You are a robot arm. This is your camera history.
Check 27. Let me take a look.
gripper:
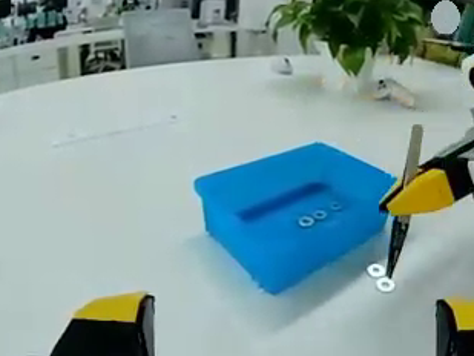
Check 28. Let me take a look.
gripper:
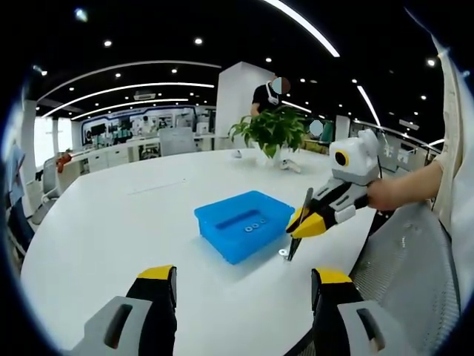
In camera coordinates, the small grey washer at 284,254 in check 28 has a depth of 26.0cm.
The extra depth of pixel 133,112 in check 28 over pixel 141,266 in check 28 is 321.5cm.
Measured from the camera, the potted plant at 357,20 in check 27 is 59.2cm away.
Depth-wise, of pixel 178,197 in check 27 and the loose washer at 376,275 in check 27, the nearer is the loose washer at 376,275 in check 27.
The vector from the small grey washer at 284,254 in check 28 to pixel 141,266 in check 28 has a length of 25.3cm.
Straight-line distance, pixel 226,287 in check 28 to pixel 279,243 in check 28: 13.8cm.
